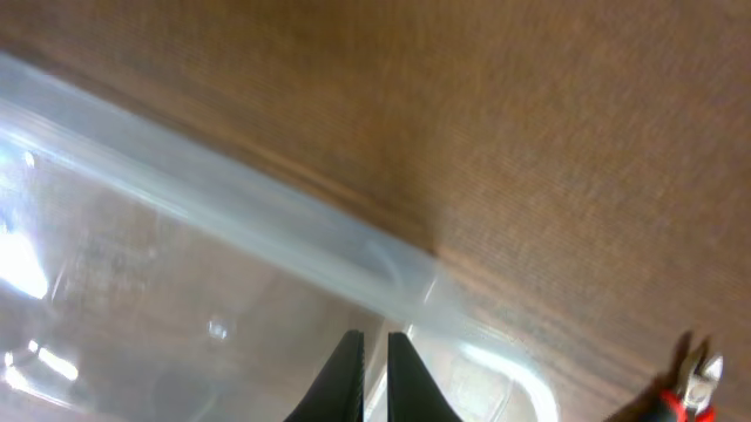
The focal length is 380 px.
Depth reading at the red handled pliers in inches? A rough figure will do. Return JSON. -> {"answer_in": 7}
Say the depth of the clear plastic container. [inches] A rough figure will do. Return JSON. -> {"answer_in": 7}
